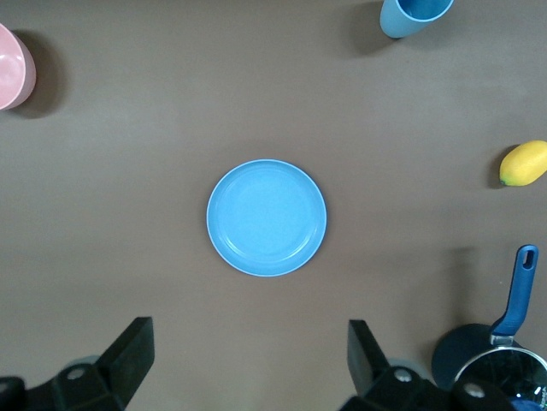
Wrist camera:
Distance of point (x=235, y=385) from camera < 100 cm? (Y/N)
Y
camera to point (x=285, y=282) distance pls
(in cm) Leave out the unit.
58.8
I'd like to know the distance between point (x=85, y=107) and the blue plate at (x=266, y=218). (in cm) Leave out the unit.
34.9
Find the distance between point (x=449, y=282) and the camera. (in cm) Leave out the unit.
58.7
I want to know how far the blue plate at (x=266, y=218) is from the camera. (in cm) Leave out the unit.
56.0
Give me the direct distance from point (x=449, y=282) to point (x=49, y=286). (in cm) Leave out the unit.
71.9
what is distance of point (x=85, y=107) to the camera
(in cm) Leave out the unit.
53.9
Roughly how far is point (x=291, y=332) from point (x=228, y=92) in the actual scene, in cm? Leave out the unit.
43.4
